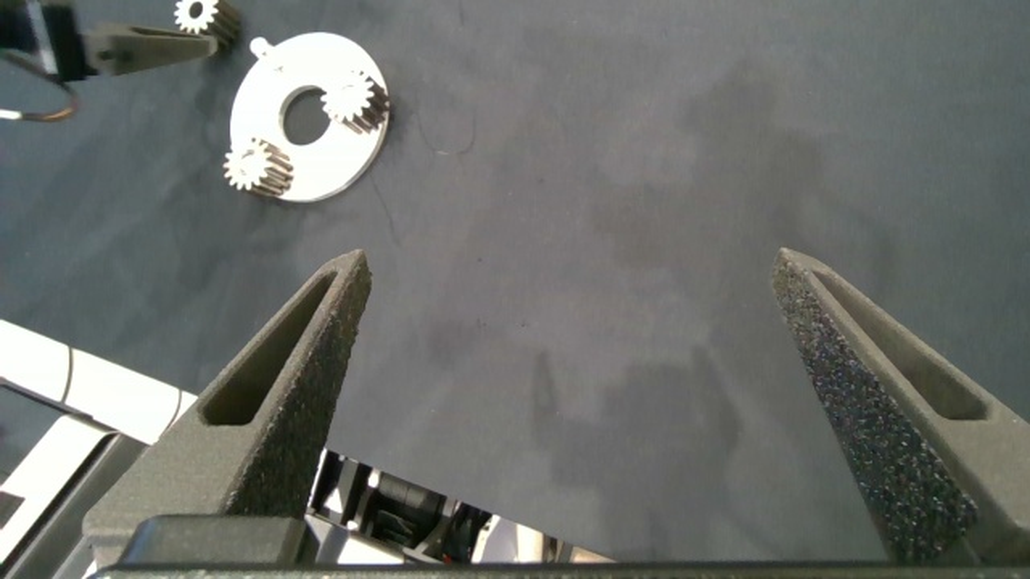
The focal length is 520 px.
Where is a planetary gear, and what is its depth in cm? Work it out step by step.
Pixel: (259, 169)
Edges: (227, 158), (292, 175)
Size in the image = √((292 − 227)² + (175 − 158)²) = 67 px
True size ≈ 5.3 cm
Distance = focal length × true size / size in the image = 520 × 5.3 / 67 = 41.1 cm
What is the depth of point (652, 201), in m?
0.357
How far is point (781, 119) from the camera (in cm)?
34.5
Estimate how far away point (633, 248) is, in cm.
35.6
